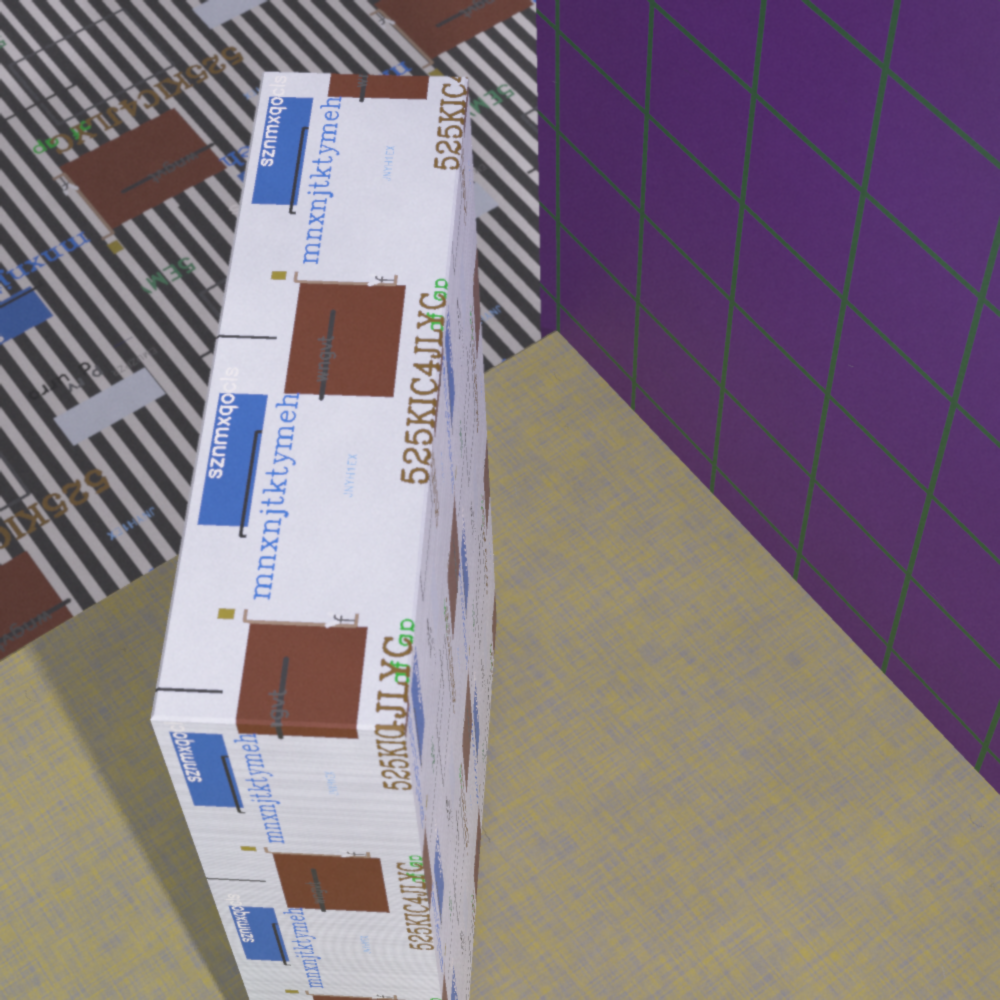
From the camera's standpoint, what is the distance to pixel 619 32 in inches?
27.80

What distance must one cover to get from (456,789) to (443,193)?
18.6cm

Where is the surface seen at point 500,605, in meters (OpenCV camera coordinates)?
(0.000, 0.041, 0.815)

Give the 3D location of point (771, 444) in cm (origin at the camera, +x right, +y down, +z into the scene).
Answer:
(10.0, -2.1, 77.3)

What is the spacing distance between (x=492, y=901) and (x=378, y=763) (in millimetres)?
289

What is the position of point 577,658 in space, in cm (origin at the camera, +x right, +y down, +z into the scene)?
(3.0, 6.1, 80.1)

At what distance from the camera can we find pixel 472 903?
2.377 ft

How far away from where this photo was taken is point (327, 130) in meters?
0.56

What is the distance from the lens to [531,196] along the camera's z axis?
2.08 meters

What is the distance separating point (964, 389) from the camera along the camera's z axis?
25.21 inches

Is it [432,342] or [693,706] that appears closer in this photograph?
[432,342]

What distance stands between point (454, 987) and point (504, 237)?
1.46 m

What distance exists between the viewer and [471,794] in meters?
0.70

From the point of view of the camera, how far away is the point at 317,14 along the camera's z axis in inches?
87.69

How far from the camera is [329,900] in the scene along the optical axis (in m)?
0.54

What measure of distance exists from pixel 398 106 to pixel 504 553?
29.7 centimetres

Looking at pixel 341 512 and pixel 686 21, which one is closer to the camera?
pixel 341 512

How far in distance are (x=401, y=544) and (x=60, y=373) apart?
154.3cm

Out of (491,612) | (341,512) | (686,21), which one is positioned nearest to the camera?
(341,512)

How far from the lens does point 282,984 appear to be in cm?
59.4

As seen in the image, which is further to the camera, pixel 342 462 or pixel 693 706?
pixel 693 706

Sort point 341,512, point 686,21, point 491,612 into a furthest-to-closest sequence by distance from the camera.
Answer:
point 491,612 → point 686,21 → point 341,512

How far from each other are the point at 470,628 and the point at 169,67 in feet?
5.39
